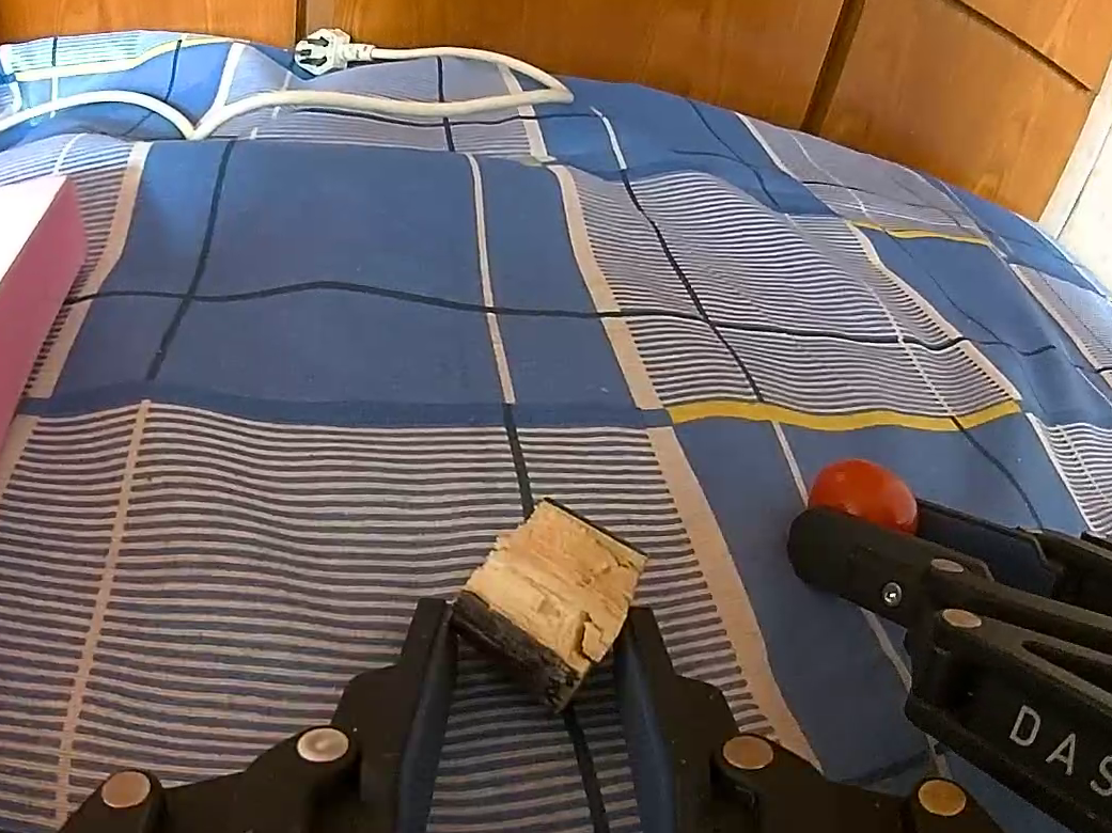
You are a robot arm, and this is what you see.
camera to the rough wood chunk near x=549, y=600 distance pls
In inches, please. 4.2
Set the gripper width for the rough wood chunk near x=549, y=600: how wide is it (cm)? 2.6
